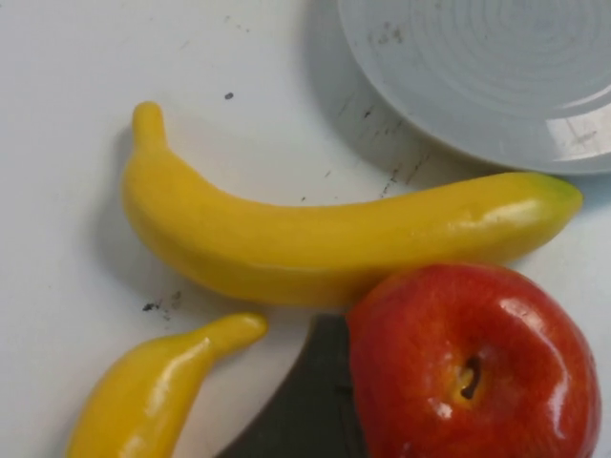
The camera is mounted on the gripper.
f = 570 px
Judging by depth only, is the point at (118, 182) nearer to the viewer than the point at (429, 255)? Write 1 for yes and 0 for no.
0
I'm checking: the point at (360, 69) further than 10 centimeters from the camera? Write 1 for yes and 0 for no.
1
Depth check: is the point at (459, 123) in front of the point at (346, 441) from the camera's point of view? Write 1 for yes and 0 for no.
0
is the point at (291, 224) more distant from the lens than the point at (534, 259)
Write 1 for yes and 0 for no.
0
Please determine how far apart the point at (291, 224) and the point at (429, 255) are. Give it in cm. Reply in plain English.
The 3D distance between the point at (291, 224) and the point at (429, 255) comes to 4.9 centimeters.
